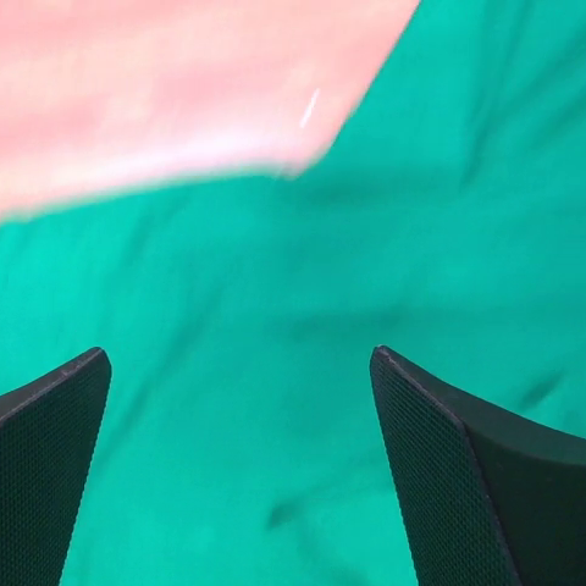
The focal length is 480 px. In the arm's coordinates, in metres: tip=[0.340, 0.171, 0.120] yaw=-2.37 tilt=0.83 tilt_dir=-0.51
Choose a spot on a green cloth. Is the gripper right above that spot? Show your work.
Green cloth: at (463, 235)
Where the gripper would land: (303, 316)
Offset right in the image: about 0.075 m
Offset up in the image: about 0.040 m
Image right, in the arm's axes = (cos(yaw), sin(yaw)) = (cos(-2.37), sin(-2.37)) = (-0.717, -0.697)
Image up, in the arm's axes = (-sin(yaw), cos(yaw)) = (0.697, -0.717)
Move = offset right * image right + offset up * image up = 0.075 * (-0.717, -0.697) + 0.040 * (0.697, -0.717) = (-0.026, -0.081) m
Goal = tip + move = (0.340, 0.171) + (-0.026, -0.081) = (0.314, 0.090) m
Distance to move = sqrt((-0.026)^2 + (-0.081)^2) = 0.085 m
Lined up (within 0.02 m)? 0.085 >= 0.02, so no
